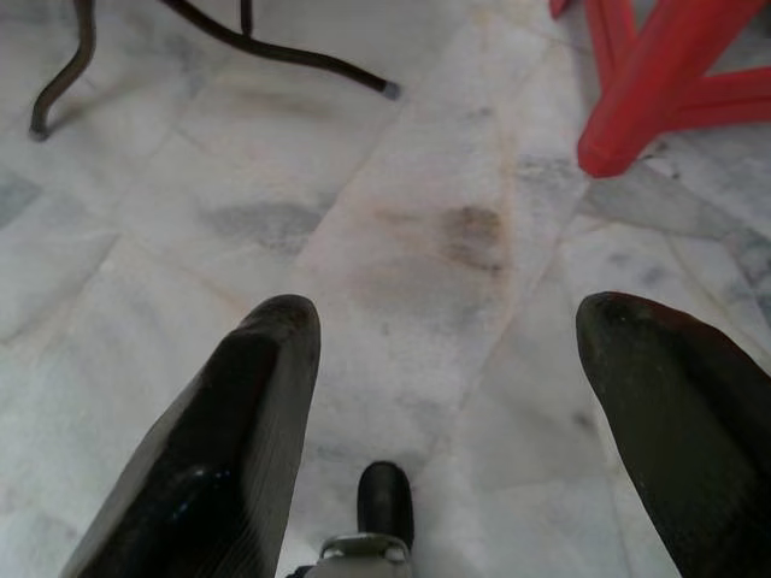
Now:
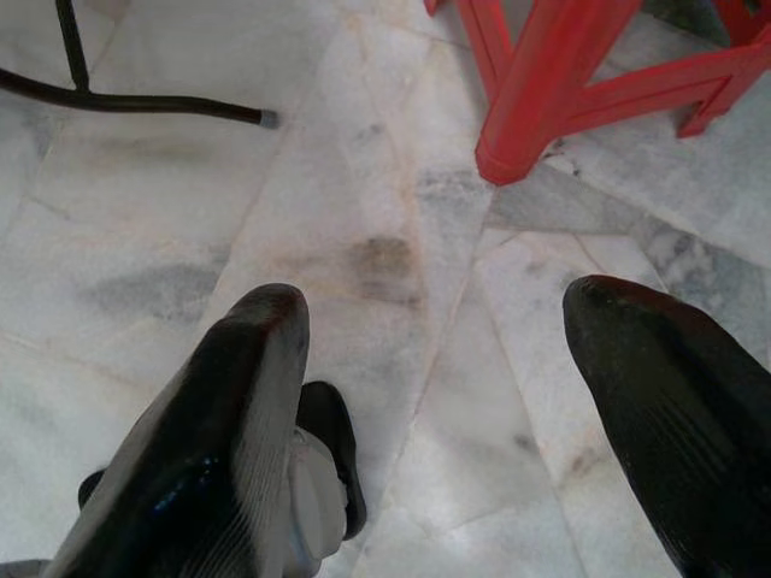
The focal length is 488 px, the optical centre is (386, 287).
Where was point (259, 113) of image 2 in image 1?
[384, 83]
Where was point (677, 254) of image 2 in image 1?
[769, 268]
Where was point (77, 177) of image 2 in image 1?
[217, 118]
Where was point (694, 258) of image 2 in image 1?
out of view
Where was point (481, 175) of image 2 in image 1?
[579, 165]
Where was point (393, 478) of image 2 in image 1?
[449, 428]
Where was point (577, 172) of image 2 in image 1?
[676, 176]
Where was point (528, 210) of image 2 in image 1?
[621, 204]
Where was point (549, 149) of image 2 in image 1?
[651, 151]
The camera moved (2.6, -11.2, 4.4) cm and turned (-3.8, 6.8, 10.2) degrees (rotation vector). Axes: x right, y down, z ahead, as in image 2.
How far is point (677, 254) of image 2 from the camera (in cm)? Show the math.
Same point in image 1: (769, 268)
Lens distortion: small
Without the rotation = (769, 268) rotated by (3.8, -6.8, -10.2) degrees = (675, 180)
Disparity in y = 180 - 254 = -74 px
Pixels from centre = 180 - 287 = -107 px
Depth = (focal length × move down - pixels from centre × move ahead) / disparity = (488 × (-11.2) - (-107) × 4.4) / (-74) = (-5465.6 - (-470.8)) / (-74) = -4994.8 / (-74) = 67.5 cm
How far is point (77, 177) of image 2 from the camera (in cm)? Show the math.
Same point in image 1: (217, 118)
Lens distortion: small
Without the rotation = (217, 118) rotated by (3.8, -6.8, -10.2) degrees = (111, 112)
Disparity in y = 112 - 177 = -65 px
Pixels from centre = 112 - 287 = -175 px
Depth = (focal length × move down - pixels from centre × move ahead) / disparity = (488 × (-11.2) - (-175) × 4.4) / (-65) = (-5465.6 - (-770)) / (-65) = -4695.6 / (-65) = 72.2 cm
